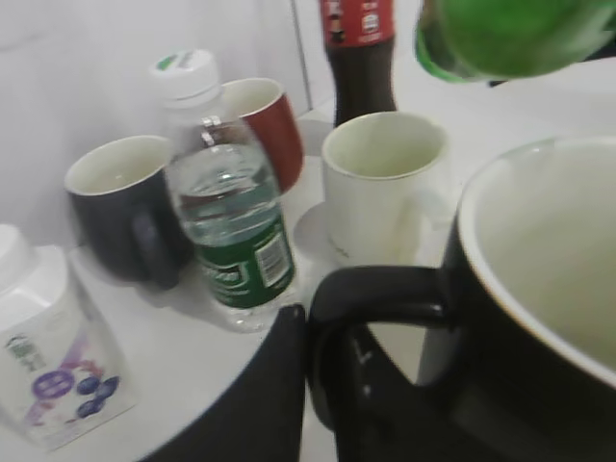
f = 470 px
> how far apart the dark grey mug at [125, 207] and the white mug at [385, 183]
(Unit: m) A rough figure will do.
0.17 m
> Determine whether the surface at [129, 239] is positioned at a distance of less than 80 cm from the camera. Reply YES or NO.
YES
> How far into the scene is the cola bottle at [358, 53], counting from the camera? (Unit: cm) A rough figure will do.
39 cm
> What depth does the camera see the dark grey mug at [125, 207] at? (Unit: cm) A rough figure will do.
32 cm
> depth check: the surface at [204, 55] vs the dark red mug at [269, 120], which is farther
the dark red mug at [269, 120]
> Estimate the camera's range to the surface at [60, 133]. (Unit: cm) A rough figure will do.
38 cm
